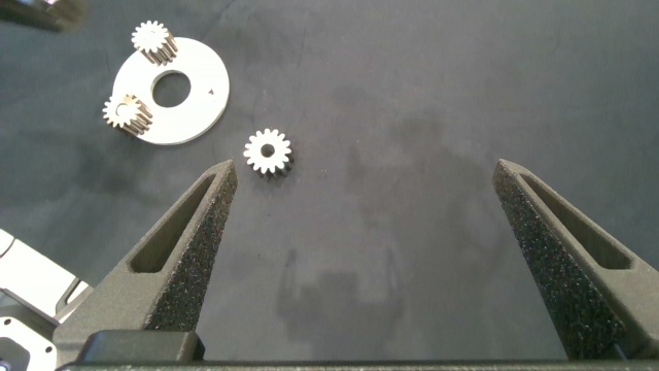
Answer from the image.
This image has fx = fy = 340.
How far off is the larger gear at (268, 152) from whoever took this picture? Answer in a sentence. Answer: Along the camera's viewing axis, the larger gear at (268, 152) is 37.7cm out.
Please estimate how far the larger gear at (268, 152) lies from the spot at pixel (356, 47). Answer in a sentence. Answer: The real-world distance between the larger gear at (268, 152) and the spot at pixel (356, 47) is approximately 17.3cm.
Distance from camera: which is greater, the spot at pixel (356, 47) or the spot at pixel (304, 337)? Answer in a sentence. Answer: Of the spot at pixel (356, 47) and the spot at pixel (304, 337), the one with the larger depth is the spot at pixel (356, 47).
Distance, the spot at pixel (460, 101) to the spot at pixel (554, 136)? Answer in a sentence. Answer: The actual distance between the spot at pixel (460, 101) and the spot at pixel (554, 136) is close to 11.6cm.
Looking from the camera, how much further away is the spot at pixel (460, 101) than the spot at pixel (526, 178)? Answer in a sentence. Answer: The distance from the camera to the spot at pixel (460, 101) exceeds that to the spot at pixel (526, 178) by 29.0cm.
